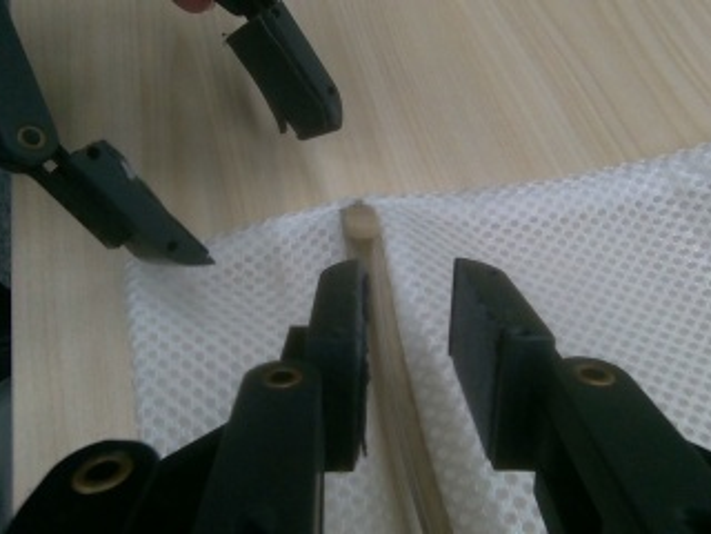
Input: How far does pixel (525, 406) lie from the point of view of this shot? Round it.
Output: about 3 in
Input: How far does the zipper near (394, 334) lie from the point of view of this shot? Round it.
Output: about 5 in
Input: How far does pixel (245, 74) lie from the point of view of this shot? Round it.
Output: about 8 in
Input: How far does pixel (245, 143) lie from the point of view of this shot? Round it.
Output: about 7 in
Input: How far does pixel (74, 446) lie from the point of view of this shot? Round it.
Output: about 6 in
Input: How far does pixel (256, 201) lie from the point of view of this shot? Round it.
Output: about 7 in
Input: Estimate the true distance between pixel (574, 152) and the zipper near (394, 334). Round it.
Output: about 4 in
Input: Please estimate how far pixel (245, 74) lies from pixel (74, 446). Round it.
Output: about 6 in
